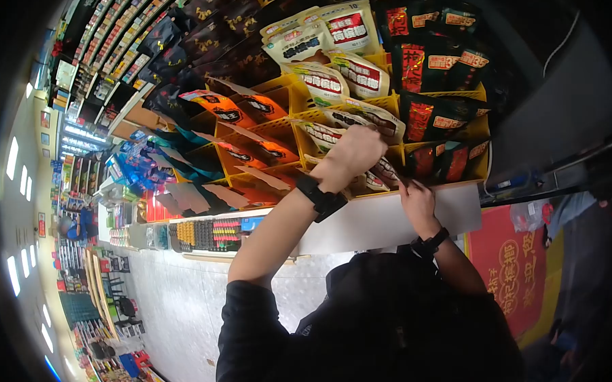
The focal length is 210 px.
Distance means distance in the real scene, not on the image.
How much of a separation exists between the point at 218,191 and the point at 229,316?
329 millimetres

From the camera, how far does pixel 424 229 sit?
1.312 feet

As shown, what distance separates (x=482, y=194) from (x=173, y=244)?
1.787 metres

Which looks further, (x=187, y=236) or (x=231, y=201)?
(x=187, y=236)

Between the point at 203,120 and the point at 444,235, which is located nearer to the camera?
the point at 444,235

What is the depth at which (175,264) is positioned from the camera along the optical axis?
2155mm

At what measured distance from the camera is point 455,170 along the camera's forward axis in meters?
0.429

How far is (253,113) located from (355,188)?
386 millimetres

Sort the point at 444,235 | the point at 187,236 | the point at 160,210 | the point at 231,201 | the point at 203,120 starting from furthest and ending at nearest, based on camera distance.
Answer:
the point at 160,210, the point at 187,236, the point at 203,120, the point at 231,201, the point at 444,235

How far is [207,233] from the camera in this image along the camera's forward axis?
681 millimetres

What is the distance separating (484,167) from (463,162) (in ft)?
0.358

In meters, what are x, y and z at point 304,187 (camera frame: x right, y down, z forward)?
(-0.002, -0.005, 0.308)

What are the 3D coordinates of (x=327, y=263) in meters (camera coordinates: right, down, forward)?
(0.151, 0.538, 1.465)

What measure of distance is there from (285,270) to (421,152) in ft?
4.631

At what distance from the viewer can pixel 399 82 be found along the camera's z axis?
1.303 ft

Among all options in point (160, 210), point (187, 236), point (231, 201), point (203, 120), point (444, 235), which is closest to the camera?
point (444, 235)

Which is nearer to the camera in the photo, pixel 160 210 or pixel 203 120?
pixel 203 120

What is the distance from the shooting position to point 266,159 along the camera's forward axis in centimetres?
62.4

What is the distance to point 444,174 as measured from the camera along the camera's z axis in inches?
18.23

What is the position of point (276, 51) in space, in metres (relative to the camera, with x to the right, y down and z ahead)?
(-0.072, -0.319, 0.399)

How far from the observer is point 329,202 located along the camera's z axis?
0.330 m

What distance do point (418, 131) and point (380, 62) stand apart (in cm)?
19.7

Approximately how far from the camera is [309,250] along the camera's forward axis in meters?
0.638
